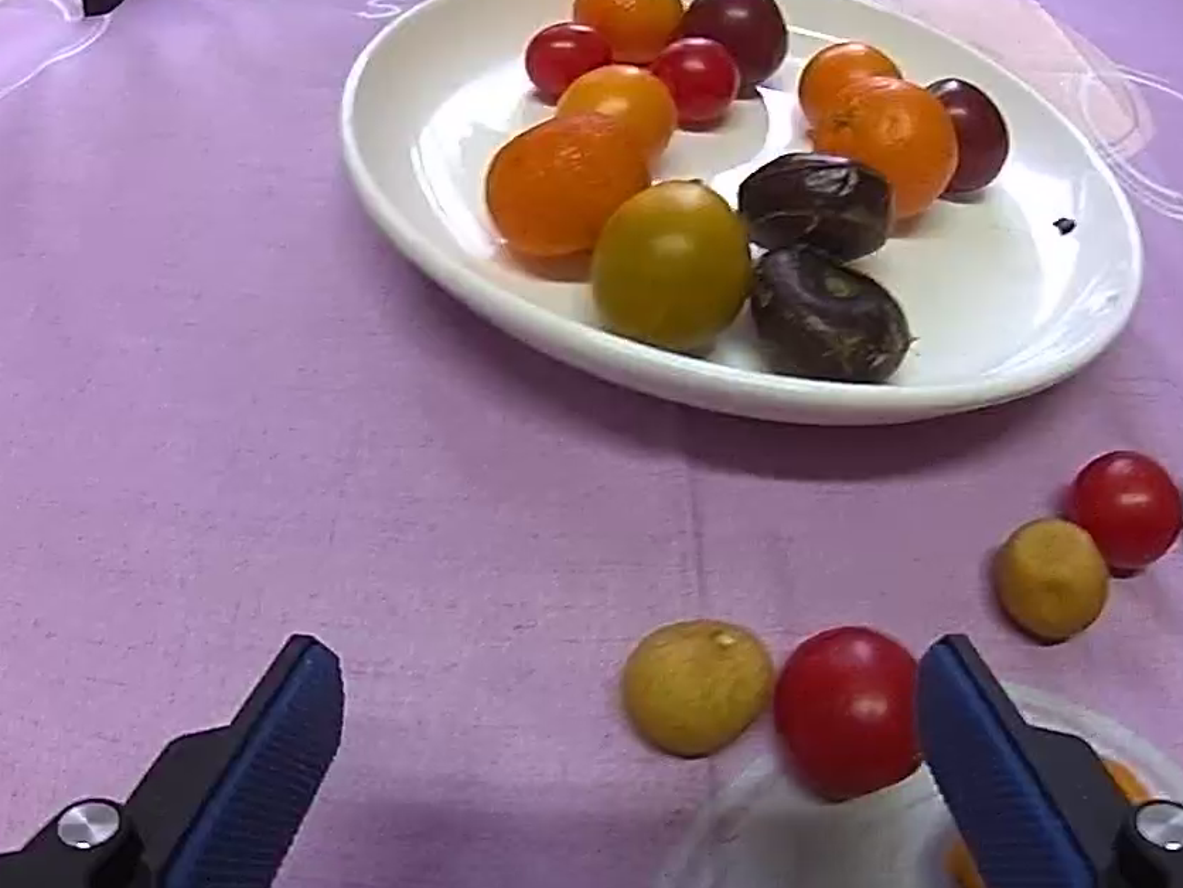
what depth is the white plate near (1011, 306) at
about 0.248 meters

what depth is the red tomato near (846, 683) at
about 0.149 meters

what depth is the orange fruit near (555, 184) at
about 0.205 meters

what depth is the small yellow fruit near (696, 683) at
about 0.149 meters

